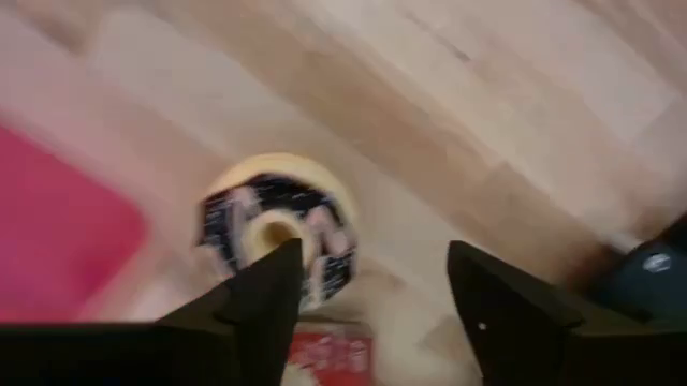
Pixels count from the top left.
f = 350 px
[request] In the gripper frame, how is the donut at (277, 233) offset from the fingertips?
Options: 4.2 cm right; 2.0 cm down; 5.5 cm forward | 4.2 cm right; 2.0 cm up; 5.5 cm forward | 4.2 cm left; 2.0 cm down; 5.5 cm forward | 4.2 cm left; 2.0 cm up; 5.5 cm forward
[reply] 4.2 cm left; 2.0 cm down; 5.5 cm forward
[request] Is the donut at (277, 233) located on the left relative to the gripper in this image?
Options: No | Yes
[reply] Yes
